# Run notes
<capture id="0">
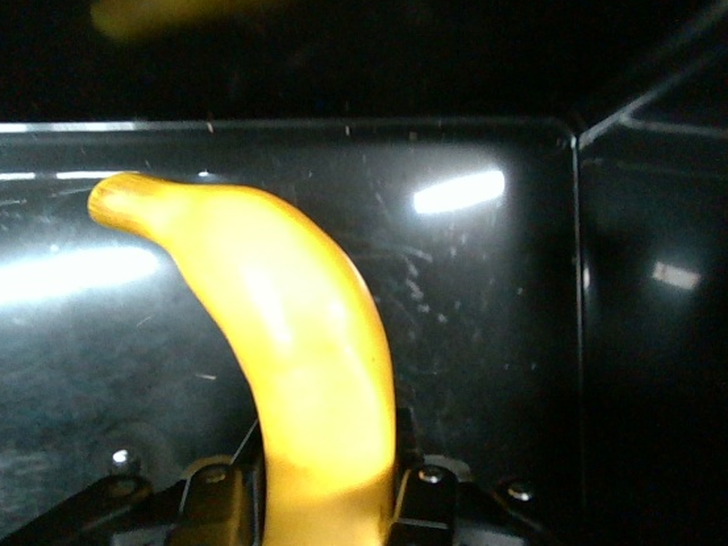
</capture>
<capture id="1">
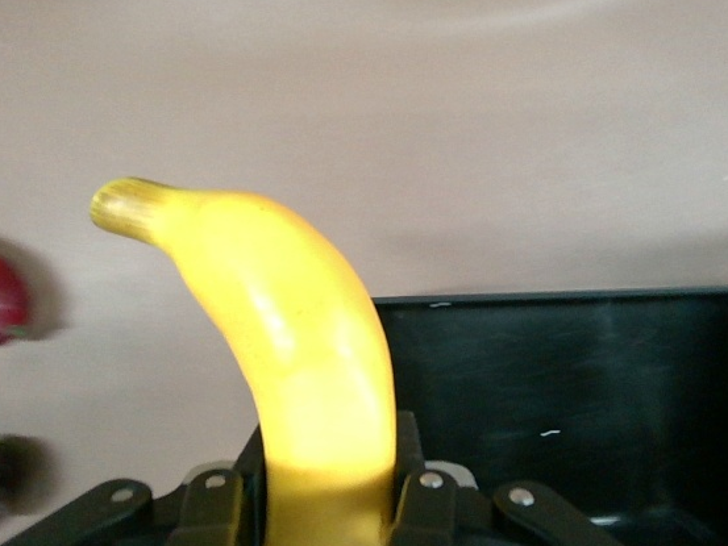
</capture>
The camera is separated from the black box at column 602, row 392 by 380 mm.
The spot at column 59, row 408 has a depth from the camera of 404 mm.
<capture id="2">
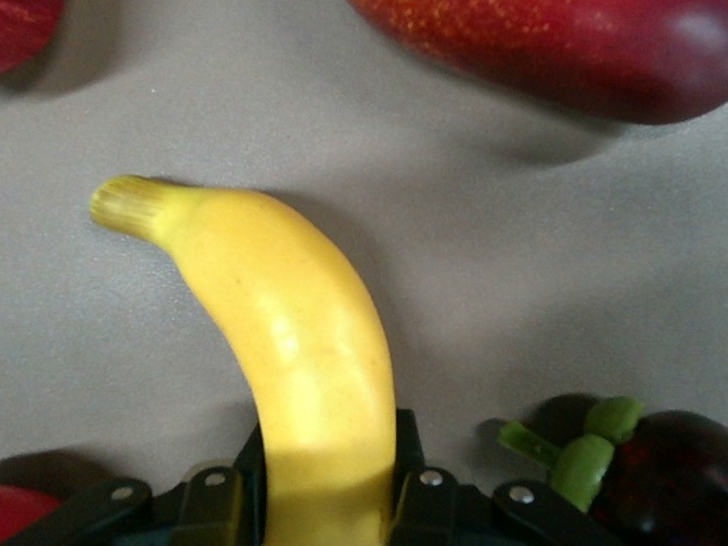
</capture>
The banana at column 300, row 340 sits 126 mm from the camera.
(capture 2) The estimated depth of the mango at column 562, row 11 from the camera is 102 mm.
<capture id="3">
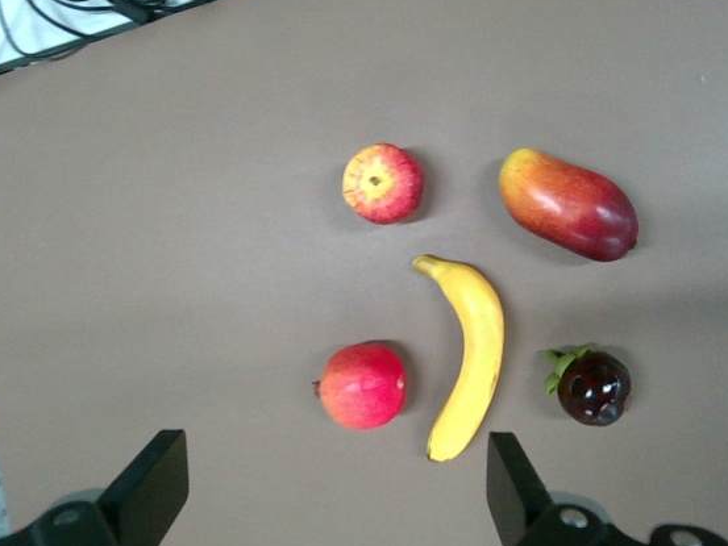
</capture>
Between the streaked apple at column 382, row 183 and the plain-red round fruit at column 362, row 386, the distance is 174 mm.
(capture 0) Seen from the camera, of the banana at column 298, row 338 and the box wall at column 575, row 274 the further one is the box wall.
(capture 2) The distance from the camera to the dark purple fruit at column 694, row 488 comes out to 116 mm.
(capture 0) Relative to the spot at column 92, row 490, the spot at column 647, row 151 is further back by 30 mm.
